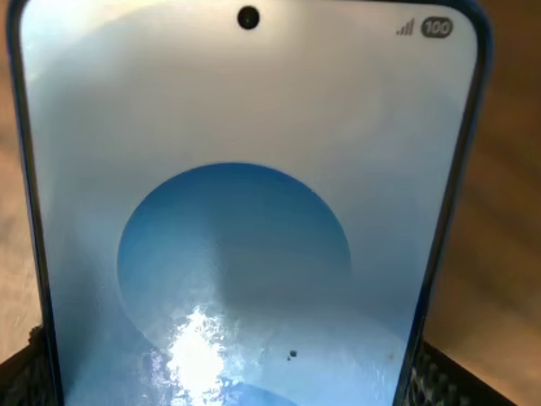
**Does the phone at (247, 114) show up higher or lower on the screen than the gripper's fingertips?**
Higher.

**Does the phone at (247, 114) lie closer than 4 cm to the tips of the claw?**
No.

